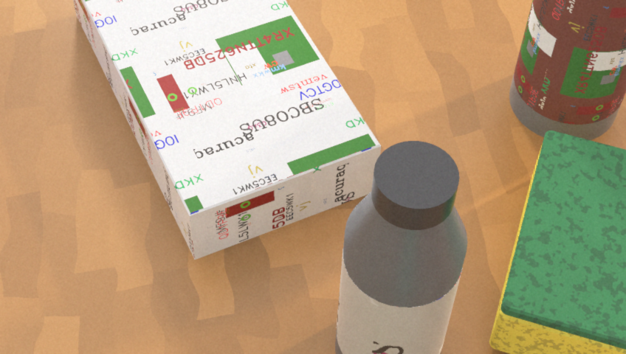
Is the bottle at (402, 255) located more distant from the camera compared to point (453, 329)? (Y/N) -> N
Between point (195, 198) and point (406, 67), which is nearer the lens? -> point (195, 198)
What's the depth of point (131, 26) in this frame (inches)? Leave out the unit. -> 21
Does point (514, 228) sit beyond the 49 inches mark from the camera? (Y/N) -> N
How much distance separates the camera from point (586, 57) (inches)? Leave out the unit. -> 20
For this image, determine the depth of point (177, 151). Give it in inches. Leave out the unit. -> 19
